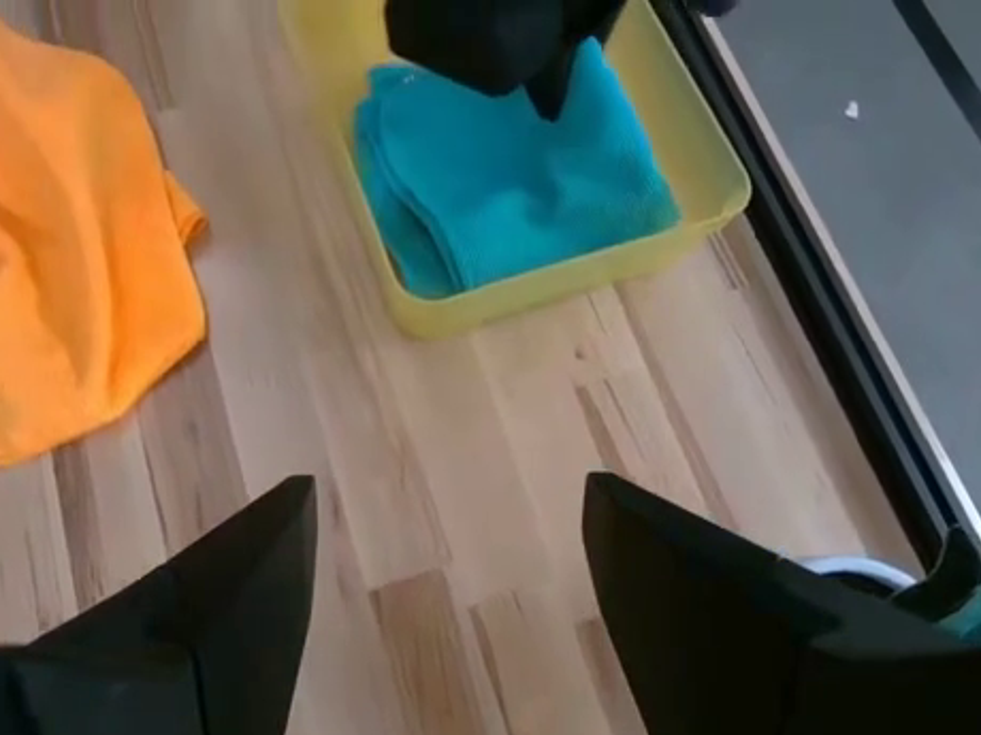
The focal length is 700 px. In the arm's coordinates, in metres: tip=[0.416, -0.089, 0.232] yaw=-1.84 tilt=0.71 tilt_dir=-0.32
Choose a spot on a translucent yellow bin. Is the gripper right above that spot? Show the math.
Translucent yellow bin: at (429, 318)
Where the gripper would land: (393, 595)
Gap right in the image: about 0.018 m
Gap up in the image: about 0.135 m
Image right, in the arm's axes = (cos(yaw), sin(yaw)) = (cos(-1.84), sin(-1.84)) = (-0.266, -0.964)
Image up, in the arm's axes = (-sin(yaw), cos(yaw)) = (0.964, -0.266)
Move = gap right * image right + gap up * image up = 0.018 * (-0.266, -0.964) + 0.135 * (0.964, -0.266) = (0.125, -0.053) m
New position = tip + move = (0.416, -0.089) + (0.125, -0.053) = (0.541, -0.142) m
Length of the move = sqrt(0.125^2 + (-0.053)^2) = 0.136 m
Lined up (within 0.02 m)? 0.136 >= 0.02, so no
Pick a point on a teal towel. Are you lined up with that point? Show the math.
Teal towel: at (504, 192)
Where the gripper would land: (393, 595)
Gap right in the image: about 0.061 m
Gap up in the image: about 0.217 m
Image right, in the arm's axes = (cos(yaw), sin(yaw)) = (cos(-1.84), sin(-1.84)) = (-0.266, -0.964)
Image up, in the arm's axes = (-sin(yaw), cos(yaw)) = (0.964, -0.266)
Move = gap right * image right + gap up * image up = 0.061 * (-0.266, -0.964) + 0.217 * (0.964, -0.266) = (0.193, -0.117) m
New position = tip + move = (0.416, -0.089) + (0.193, -0.117) = (0.609, -0.206) m
Length of the move = sqrt(0.193^2 + (-0.117)^2) = 0.226 m
Lined up (within 0.02 m)? 0.226 >= 0.02, so no
